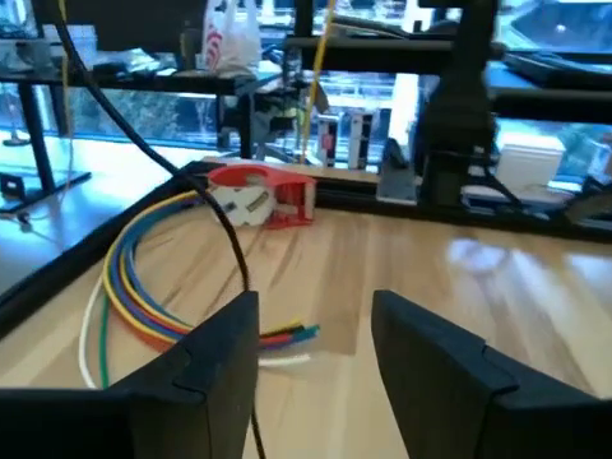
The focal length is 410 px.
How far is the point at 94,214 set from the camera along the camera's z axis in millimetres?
2430

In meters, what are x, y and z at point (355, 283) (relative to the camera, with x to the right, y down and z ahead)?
(0.047, 0.054, 0.414)

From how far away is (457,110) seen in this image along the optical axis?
489 mm

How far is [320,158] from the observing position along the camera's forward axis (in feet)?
11.001

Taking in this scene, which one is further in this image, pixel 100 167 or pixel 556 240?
pixel 100 167

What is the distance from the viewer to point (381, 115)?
340.9 centimetres

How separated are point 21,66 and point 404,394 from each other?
105.74 inches

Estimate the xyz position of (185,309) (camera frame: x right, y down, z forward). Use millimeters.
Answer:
(-107, 71, 357)

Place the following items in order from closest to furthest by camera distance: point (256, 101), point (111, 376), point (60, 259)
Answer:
point (111, 376) → point (60, 259) → point (256, 101)

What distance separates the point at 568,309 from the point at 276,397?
0.951 feet

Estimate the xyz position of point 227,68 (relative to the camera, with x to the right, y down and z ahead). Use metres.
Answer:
(-0.374, -0.763, 1.926)

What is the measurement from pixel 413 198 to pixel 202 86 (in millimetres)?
1469

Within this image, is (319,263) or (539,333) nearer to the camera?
(539,333)

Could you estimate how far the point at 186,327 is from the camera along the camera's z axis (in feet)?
1.056

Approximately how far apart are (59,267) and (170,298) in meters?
0.115

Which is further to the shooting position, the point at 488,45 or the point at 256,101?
the point at 256,101

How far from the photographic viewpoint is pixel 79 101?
3368 millimetres

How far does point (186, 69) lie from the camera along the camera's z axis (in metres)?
1.956

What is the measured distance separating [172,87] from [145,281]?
1.622 metres

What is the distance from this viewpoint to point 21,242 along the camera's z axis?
81.14 inches

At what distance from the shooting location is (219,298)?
0.374m

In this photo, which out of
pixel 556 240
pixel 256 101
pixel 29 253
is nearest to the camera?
pixel 556 240

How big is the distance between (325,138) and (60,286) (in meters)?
3.049
